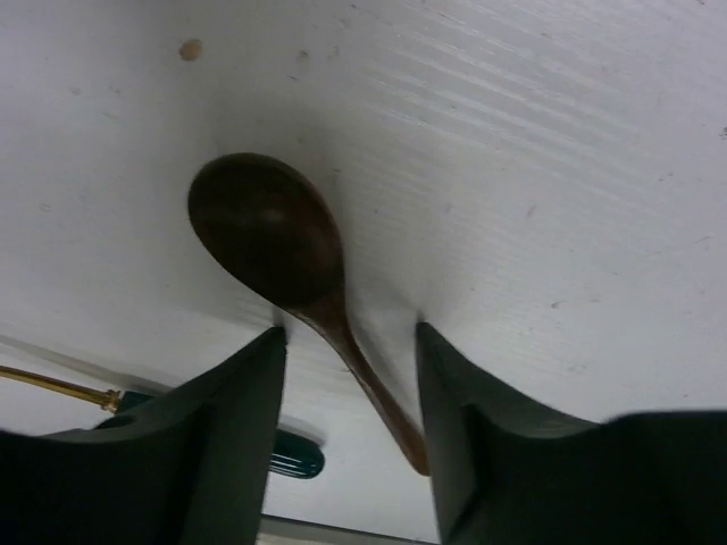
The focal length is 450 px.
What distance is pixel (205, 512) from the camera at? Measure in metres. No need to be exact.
0.07 m

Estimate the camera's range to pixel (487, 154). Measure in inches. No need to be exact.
4 in

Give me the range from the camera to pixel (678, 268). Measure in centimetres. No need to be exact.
13 cm

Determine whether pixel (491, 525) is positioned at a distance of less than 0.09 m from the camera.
yes

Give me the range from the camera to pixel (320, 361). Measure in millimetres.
156 mm

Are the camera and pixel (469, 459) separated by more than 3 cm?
yes

